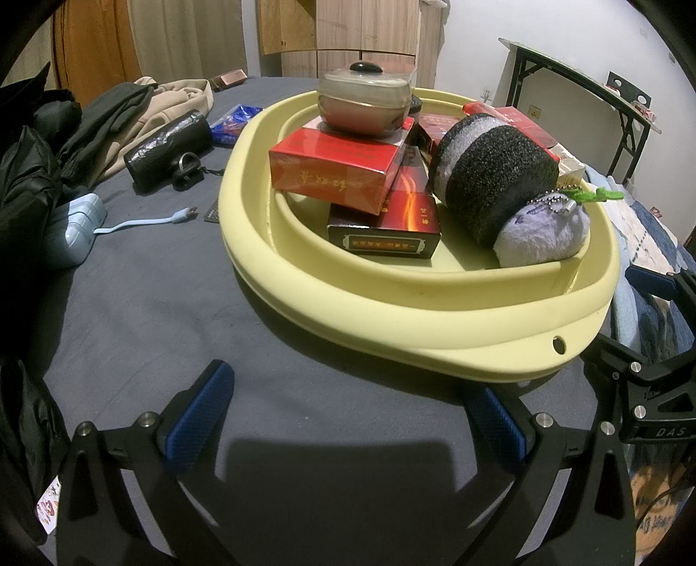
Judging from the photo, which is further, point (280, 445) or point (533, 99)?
point (533, 99)

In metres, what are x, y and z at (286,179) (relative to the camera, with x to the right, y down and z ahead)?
(-0.025, -0.045, 0.104)

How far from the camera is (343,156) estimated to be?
0.094 metres

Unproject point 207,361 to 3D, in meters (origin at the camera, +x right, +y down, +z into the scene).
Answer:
(-0.061, 0.033, 0.102)

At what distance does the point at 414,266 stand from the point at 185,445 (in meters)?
0.121

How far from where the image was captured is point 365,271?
9.0 cm

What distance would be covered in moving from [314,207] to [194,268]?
0.243 ft

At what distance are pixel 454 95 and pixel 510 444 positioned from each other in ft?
0.938

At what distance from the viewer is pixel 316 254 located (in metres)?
0.098

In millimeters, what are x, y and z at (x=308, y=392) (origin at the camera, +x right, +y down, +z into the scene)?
(-15, 42, 98)

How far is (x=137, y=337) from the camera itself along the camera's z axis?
10.4 cm

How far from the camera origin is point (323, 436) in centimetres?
8.9

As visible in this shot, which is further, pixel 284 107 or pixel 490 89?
pixel 490 89

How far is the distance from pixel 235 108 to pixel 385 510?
32.6cm

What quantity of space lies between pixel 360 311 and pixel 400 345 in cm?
1.5

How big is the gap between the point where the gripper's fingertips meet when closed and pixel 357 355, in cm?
2.5

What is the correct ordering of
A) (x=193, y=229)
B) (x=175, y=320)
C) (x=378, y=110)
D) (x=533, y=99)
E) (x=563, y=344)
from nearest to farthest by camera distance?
(x=563, y=344)
(x=378, y=110)
(x=175, y=320)
(x=193, y=229)
(x=533, y=99)

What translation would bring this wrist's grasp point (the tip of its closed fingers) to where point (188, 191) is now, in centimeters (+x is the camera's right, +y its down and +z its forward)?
(-12.1, -10.8, 3.9)

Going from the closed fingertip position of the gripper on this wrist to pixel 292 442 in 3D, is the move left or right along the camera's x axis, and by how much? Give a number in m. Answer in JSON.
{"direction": "left", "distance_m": 0.020}

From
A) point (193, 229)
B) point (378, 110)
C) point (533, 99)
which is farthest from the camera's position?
point (533, 99)

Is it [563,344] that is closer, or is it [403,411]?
[563,344]

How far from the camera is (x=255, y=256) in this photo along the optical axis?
8.4 cm

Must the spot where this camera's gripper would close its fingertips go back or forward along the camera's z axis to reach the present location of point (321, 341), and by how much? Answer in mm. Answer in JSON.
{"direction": "back", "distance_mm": 21}

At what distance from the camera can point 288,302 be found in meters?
0.078

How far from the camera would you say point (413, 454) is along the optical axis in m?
0.085

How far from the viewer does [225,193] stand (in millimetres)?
101
